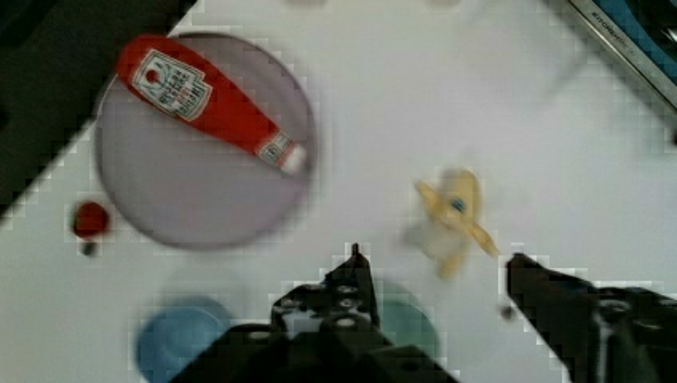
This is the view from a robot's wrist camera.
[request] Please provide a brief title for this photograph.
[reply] Robot gripper above a tabletop with assorted items
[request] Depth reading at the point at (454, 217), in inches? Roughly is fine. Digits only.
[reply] 22
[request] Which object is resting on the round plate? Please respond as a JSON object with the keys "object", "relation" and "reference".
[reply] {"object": "red ketchup bottle", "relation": "on", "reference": "round plate"}
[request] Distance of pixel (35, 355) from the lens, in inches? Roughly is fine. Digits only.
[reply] 22
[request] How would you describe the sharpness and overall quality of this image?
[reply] Rather blurry, with visible compression artefacts
